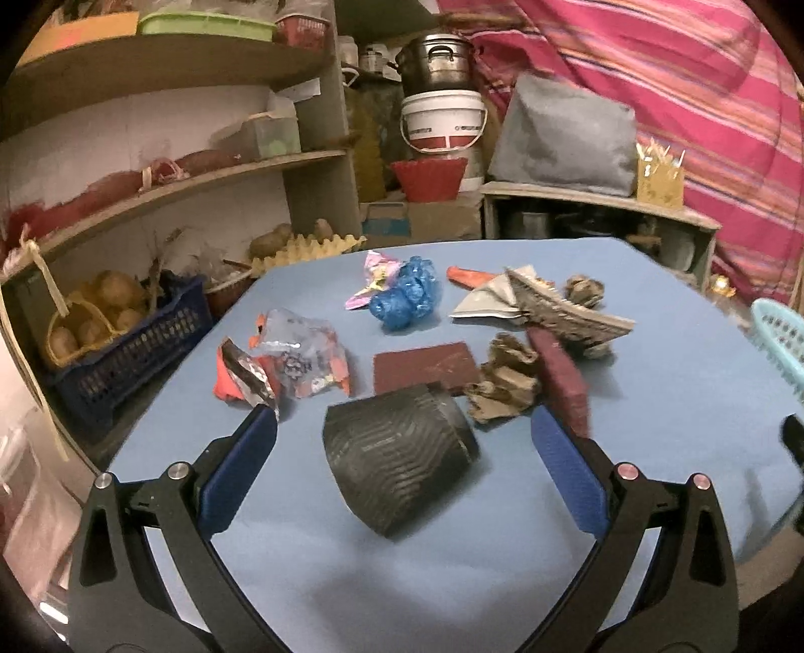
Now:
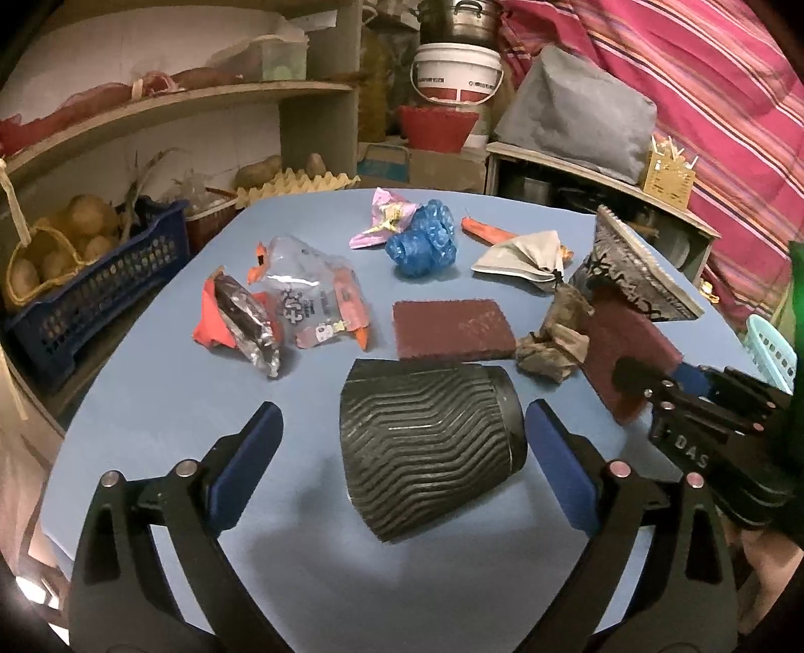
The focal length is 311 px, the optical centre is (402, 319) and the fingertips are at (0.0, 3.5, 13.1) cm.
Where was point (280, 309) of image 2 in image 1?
[281, 368]
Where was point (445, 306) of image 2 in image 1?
[418, 353]
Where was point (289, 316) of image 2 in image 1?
[290, 373]
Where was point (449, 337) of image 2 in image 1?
[420, 379]
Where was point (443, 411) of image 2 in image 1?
[399, 426]
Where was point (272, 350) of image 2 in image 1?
[274, 401]
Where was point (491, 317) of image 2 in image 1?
[457, 358]
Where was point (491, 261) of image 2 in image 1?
[468, 306]
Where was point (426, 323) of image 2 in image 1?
[401, 369]
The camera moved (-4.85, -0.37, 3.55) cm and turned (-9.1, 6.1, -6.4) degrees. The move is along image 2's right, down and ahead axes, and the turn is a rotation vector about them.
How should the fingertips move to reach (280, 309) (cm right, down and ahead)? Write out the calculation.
Match in image 1: (281, 368)
Lens distortion: too large to triangulate
Depth ≈ 19.1 cm
Right of the camera ≈ -7.9 cm
Down from the camera ≈ -0.7 cm
Offset = (right, down, depth) - fingertips = (-7.9, -0.7, 19.1) - (0.0, 3.5, 13.1) = (-7.9, -4.2, 6.0) cm
Between the fingers? no
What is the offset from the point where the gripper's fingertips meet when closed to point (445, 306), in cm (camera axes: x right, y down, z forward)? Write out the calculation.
Match in image 1: (418, 353)
Lens distortion: small
With the camera's turn undone = (418, 353) rotated by (9.1, -6.1, 6.4) degrees = (384, 303)
Parallax in x = 384 - 445 = -61 px
Pixels from centre = 384 - 402 = -18 px
Depth = (focal length * move right - pixels from centre * move ahead) / parallax = (311 * (-4.85) - (-18) * 3.55) / (-61) = (-1508.35 - (-63.9)) / (-61) = -1444.45 / (-61) = 23.7 cm
Right of the camera = (x - centre x) * depth / focal length = (445 - 402) * 23.7 / 311 = 3.3 cm
Down from the camera = (y - centre y) * depth / focal length = (306 - 319) * 23.7 / 311 = -1.0 cm
Offset = (right, down, depth) - fingertips = (3.3, -1.0, 23.7) - (0.0, 3.5, 13.1) = (3.3, -4.5, 10.6) cm
Between the fingers? no
